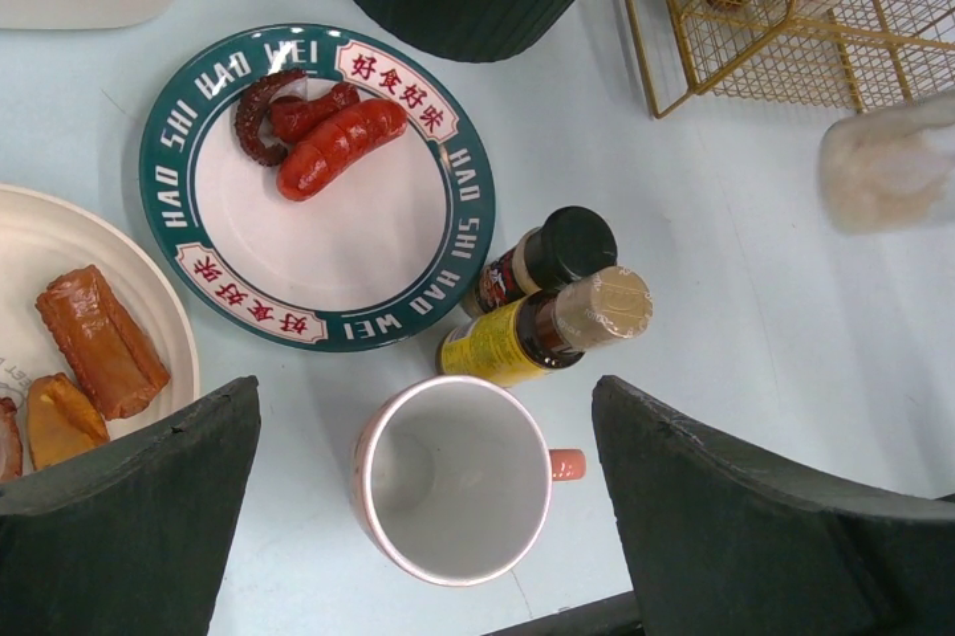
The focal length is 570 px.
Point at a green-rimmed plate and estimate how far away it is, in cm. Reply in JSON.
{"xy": [334, 272], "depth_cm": 32.9}
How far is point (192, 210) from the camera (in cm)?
30.6
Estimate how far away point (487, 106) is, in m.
0.398
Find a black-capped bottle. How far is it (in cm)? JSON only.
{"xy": [565, 248], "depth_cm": 26.4}
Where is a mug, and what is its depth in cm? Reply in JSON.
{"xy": [456, 464], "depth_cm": 29.5}
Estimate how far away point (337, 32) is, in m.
0.347
